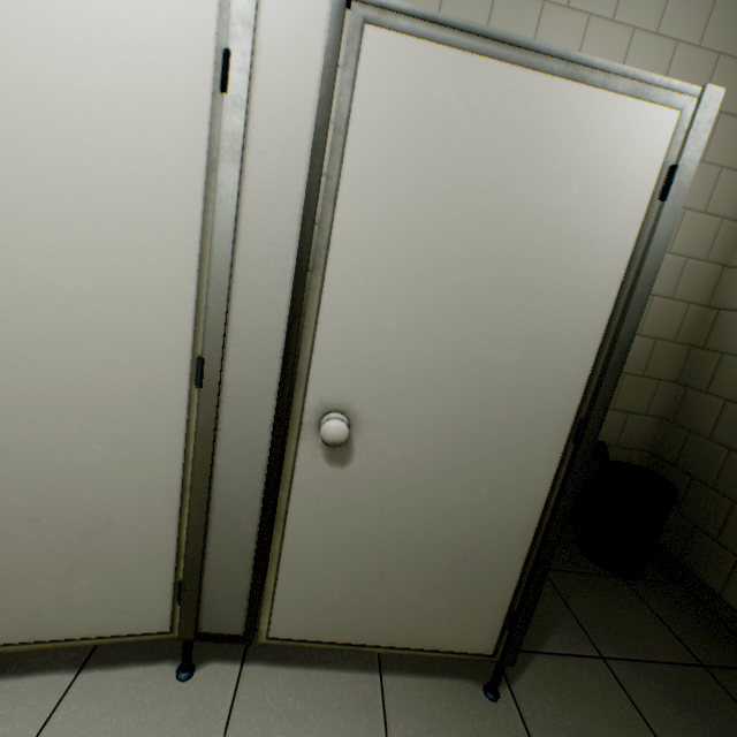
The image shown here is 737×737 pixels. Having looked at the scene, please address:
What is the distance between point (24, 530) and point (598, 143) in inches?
69.5

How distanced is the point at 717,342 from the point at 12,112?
3200 millimetres

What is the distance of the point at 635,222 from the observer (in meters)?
0.95

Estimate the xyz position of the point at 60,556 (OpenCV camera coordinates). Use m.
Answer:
(-0.85, 0.52, 1.01)

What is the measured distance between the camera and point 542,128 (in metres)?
0.88

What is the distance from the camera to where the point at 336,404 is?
102 cm

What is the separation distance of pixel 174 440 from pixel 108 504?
255 mm

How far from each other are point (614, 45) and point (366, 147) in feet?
6.54

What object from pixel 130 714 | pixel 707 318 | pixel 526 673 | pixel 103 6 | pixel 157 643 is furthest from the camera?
pixel 707 318

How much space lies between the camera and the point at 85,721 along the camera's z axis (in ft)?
3.52

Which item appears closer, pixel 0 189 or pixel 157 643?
pixel 0 189

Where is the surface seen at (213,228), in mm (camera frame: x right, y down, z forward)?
(-368, -332, 875)

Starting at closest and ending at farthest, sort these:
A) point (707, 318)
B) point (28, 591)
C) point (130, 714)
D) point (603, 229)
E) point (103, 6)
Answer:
point (103, 6), point (603, 229), point (28, 591), point (130, 714), point (707, 318)

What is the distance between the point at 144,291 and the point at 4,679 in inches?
51.2

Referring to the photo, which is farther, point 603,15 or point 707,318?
point 707,318

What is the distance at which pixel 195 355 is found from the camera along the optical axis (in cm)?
95

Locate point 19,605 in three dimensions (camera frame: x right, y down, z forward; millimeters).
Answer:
(-972, 658, 1024)

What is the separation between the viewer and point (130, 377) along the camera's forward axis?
3.05ft

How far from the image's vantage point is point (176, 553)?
3.59ft

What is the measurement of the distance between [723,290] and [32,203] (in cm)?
321

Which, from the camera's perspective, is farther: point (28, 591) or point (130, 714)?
point (130, 714)

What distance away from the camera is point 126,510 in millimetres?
1023

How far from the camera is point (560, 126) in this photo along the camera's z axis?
883mm
